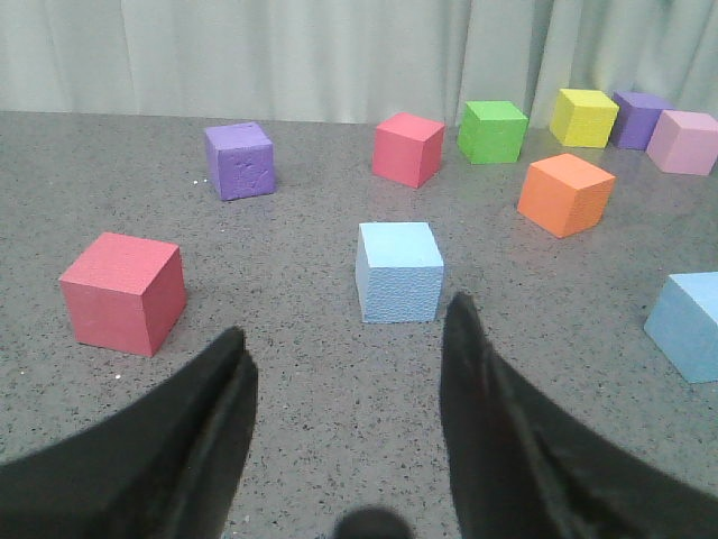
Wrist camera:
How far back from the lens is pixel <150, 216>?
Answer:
54.7 centimetres.
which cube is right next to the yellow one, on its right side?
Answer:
The purple cube is just to the right of the yellow one.
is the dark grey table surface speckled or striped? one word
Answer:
Speckled
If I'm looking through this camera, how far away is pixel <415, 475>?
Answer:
33.8 centimetres.
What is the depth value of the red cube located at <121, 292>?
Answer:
36.7 centimetres.
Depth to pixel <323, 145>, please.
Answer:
70.1 centimetres.
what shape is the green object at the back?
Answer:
It's a cube.
